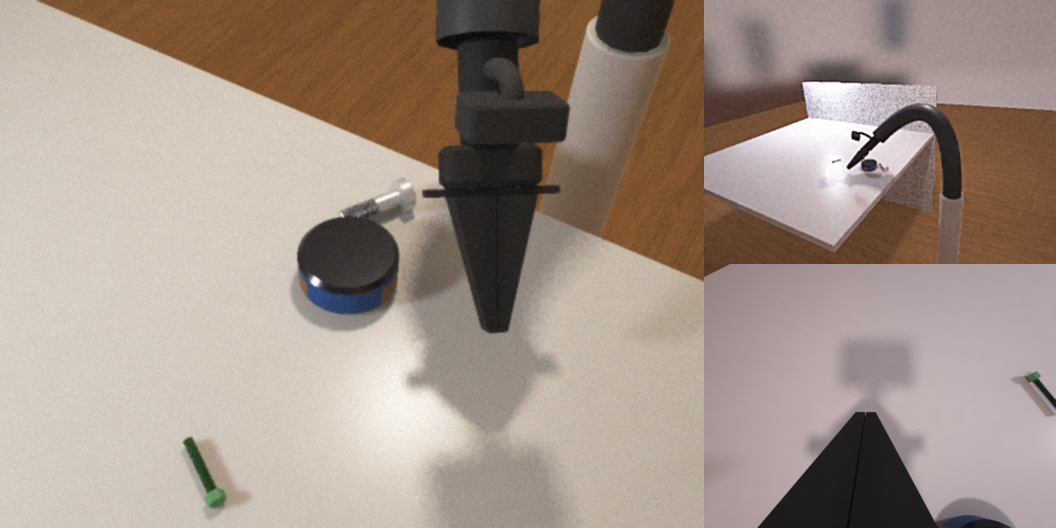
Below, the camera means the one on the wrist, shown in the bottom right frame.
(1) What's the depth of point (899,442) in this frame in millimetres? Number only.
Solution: 207
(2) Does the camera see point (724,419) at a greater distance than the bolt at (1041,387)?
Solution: No.
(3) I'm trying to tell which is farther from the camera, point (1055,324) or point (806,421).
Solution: point (1055,324)
